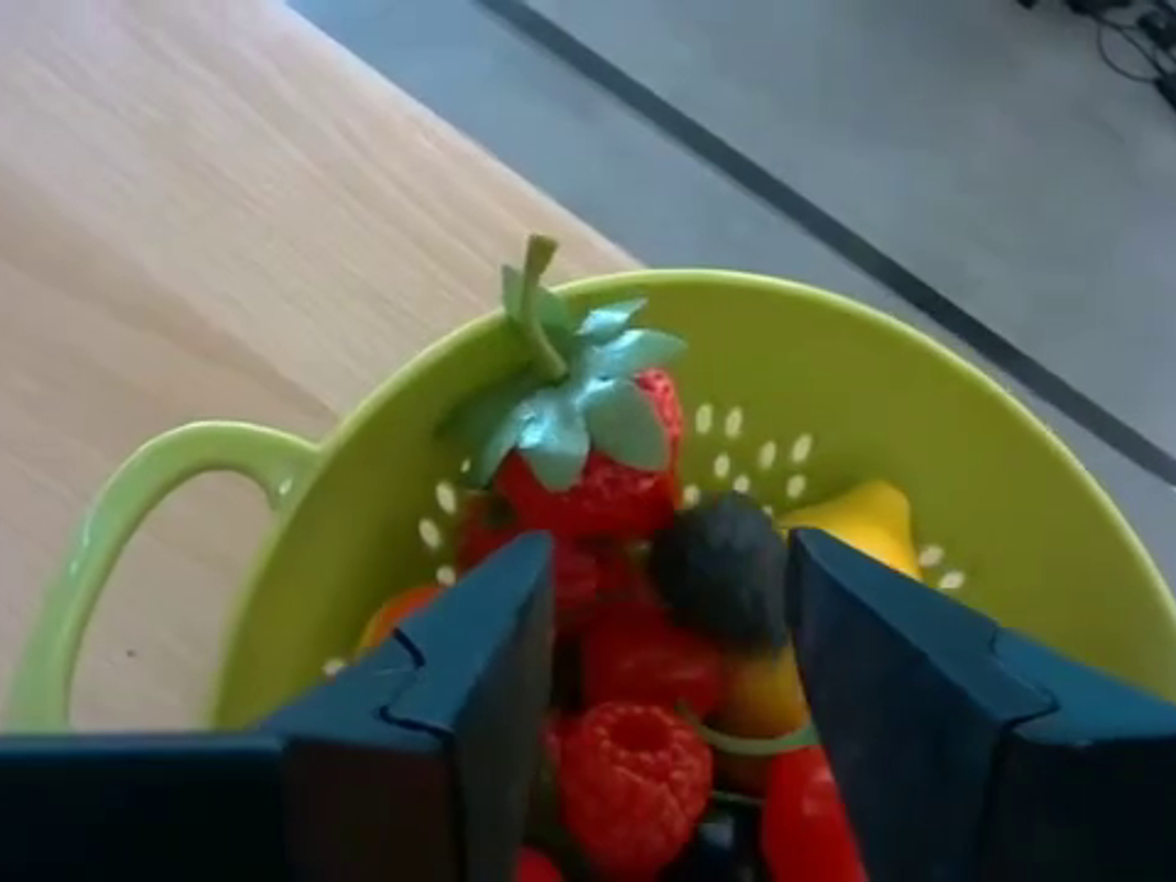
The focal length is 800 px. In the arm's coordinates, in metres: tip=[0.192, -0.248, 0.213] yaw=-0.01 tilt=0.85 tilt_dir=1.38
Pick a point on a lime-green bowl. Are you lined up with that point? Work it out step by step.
Lime-green bowl: pixel (1008, 491)
Going straight down, the gripper lands at: (625, 635)
Offset right in the image ≈ 0.070 m
Offset up in the image ≈ 0.026 m
Image right, in the arm's axes = (cos(yaw), sin(yaw)) = (cos(-0.01), sin(-0.01)) = (1.000, -0.010)
Image up, in the arm's axes = (-sin(yaw), cos(yaw)) = (0.010, 1.000)
Move = offset right * image right + offset up * image up = 0.070 * (1.000, -0.010) + 0.026 * (0.010, 1.000) = (0.070, 0.025) m
New position = tip + move = (0.192, -0.248) + (0.070, 0.025) = (0.262, -0.223) m
Length of the move = sqrt(0.070^2 + 0.025^2) = 0.074 m
Lined up (within 0.02 m)? 0.074 >= 0.02, so no
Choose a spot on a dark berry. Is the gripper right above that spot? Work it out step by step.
Dark berry: pixel (719, 564)
Going straight down, the gripper lands at: (625, 635)
Offset right in the image ≈ 0.015 m
Offset up in the image ≈ 0.010 m
Image right, in the arm's axes = (cos(yaw), sin(yaw)) = (cos(-0.01), sin(-0.01)) = (1.000, -0.010)
Image up, in the arm's axes = (-sin(yaw), cos(yaw)) = (0.010, 1.000)
Move = offset right * image right + offset up * image up = 0.015 * (1.000, -0.010) + 0.010 * (0.010, 1.000) = (0.015, 0.010) m
New position = tip + move = (0.192, -0.248) + (0.015, 0.010) = (0.207, -0.238) m
Length of the move = sqrt(0.015^2 + 0.010^2) = 0.018 m
Lined up (within 0.02 m)? 0.018 < 0.02, so yes
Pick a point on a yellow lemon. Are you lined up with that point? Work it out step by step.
Yellow lemon: pixel (873, 520)
Going straight down, the gripper lands at: (625, 635)
Offset right in the image ≈ 0.047 m
Offset up in the image ≈ 0.021 m
Image right, in the arm's axes = (cos(yaw), sin(yaw)) = (cos(-0.01), sin(-0.01)) = (1.000, -0.010)
Image up, in the arm's axes = (-sin(yaw), cos(yaw)) = (0.010, 1.000)
Move = offset right * image right + offset up * image up = 0.047 * (1.000, -0.010) + 0.021 * (0.010, 1.000) = (0.047, 0.021) m
New position = tip + move = (0.192, -0.248) + (0.047, 0.021) = (0.239, -0.227) m
Length of the move = sqrt(0.047^2 + 0.021^2) = 0.051 m
Lined up (within 0.02 m)? 0.051 >= 0.02, so no
